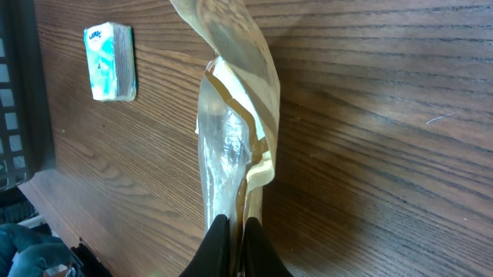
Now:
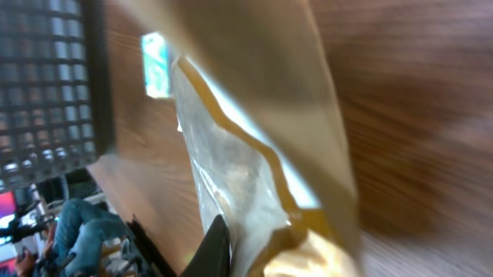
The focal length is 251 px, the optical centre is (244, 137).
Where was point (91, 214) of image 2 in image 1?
[27, 240]
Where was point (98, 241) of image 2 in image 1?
[38, 270]
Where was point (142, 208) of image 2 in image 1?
[91, 229]
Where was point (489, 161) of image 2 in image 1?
[473, 153]
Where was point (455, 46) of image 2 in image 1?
[436, 35]
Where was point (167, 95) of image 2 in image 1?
[116, 97]
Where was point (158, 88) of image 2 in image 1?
[105, 90]
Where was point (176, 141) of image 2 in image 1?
[130, 149]
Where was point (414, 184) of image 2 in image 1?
[399, 181]
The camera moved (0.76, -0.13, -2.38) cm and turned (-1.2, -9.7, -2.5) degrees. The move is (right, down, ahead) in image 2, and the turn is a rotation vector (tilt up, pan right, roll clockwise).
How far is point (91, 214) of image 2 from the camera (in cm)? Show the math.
Match in image 1: (27, 240)
Lens distortion: small
With the camera's turn undone = (27, 240) rotated by (1.2, 9.7, 2.5) degrees = (90, 215)
Disparity in x = 90 - 91 = -1 px, too small to triangulate
Depth by eye ≈ 194.1 cm
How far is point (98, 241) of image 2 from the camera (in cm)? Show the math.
Match in image 1: (38, 270)
Lens distortion: small
With the camera's turn undone = (38, 270) rotated by (1.2, 9.7, 2.5) degrees = (98, 242)
Disparity in y = 242 - 241 = 1 px, too small to triangulate
Depth by eye ≈ 165.1 cm
